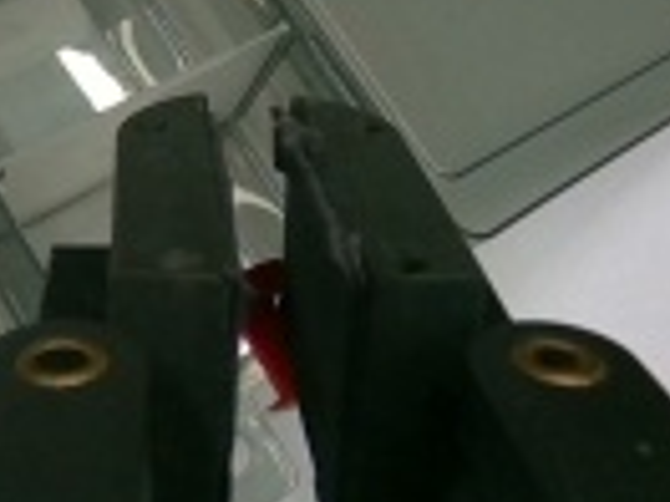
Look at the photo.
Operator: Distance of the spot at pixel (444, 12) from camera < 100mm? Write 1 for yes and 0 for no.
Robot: 0
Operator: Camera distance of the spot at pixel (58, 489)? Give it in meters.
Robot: I'd say 0.061m.
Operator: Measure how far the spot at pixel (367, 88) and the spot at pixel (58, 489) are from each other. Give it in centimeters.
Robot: Looks like 18.9cm.
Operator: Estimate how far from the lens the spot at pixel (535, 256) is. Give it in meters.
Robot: Around 0.252m.
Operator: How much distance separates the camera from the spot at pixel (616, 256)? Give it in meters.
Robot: 0.259m, roughly.
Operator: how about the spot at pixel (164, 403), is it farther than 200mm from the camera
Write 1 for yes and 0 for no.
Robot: 0
